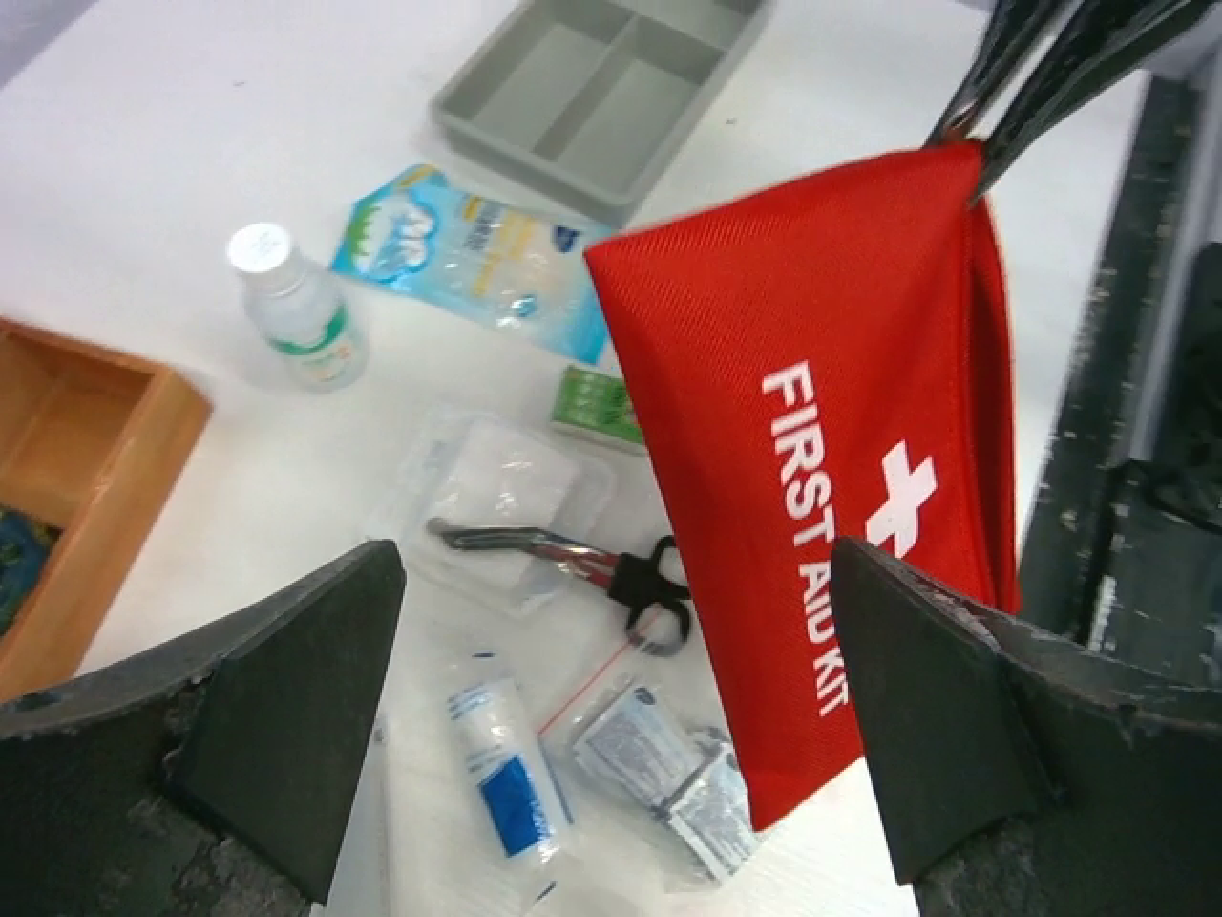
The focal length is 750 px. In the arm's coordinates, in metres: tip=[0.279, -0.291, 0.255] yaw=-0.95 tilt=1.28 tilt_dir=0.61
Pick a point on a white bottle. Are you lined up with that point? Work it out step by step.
White bottle: at (294, 304)
Where the gripper would land, going straight down: (604, 684)
Error right in the image ≈ -0.149 m
Error up in the image ≈ 0.167 m
Image right, in the arm's axes = (cos(yaw), sin(yaw)) = (cos(-0.95), sin(-0.95)) = (0.582, -0.813)
Image up, in the arm's axes = (-sin(yaw), cos(yaw)) = (0.813, 0.582)
Move = error right × image right + error up × image up = -0.149 × (0.582, -0.813) + 0.167 × (0.813, 0.582) = (0.049, 0.218) m
New position = tip + move = (0.279, -0.291) + (0.049, 0.218) = (0.328, -0.073) m
Length of the move = √(0.049² + 0.218²) = 0.223 m
Lined up (within 0.02 m)? 0.223 ≥ 0.02, so no
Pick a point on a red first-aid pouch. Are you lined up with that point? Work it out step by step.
Red first-aid pouch: at (812, 333)
Where the gripper would land, going straight down: (604, 684)
Error right in the image ≈ 0.046 m
Error up in the image ≈ 0.052 m
Image right, in the arm's axes = (cos(yaw), sin(yaw)) = (cos(-0.95), sin(-0.95)) = (0.582, -0.813)
Image up, in the arm's axes = (-sin(yaw), cos(yaw)) = (0.813, 0.582)
Move = error right × image right + error up × image up = 0.046 × (0.582, -0.813) + 0.052 × (0.813, 0.582) = (0.069, -0.007) m
New position = tip + move = (0.279, -0.291) + (0.069, -0.007) = (0.348, -0.298) m
Length of the move = √(0.069² + (-0.007)²) = 0.069 m
Lined up (within 0.02 m)? 0.069 ≥ 0.02, so no
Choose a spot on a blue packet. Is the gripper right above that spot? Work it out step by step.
Blue packet: at (503, 266)
Where the gripper would land, going straight down: (604, 684)
Error right in the image ≈ -0.062 m
Error up in the image ≈ 0.237 m
Image right, in the arm's axes = (cos(yaw), sin(yaw)) = (cos(-0.95), sin(-0.95)) = (0.582, -0.813)
Image up, in the arm's axes = (-sin(yaw), cos(yaw)) = (0.813, 0.582)
Move = error right × image right + error up × image up = -0.062 × (0.582, -0.813) + 0.237 × (0.813, 0.582) = (0.157, 0.188) m
New position = tip + move = (0.279, -0.291) + (0.157, 0.188) = (0.436, -0.103) m
Length of the move = √(0.157² + 0.188²) = 0.245 m
Lined up (within 0.02 m)? 0.245 ≥ 0.02, so no
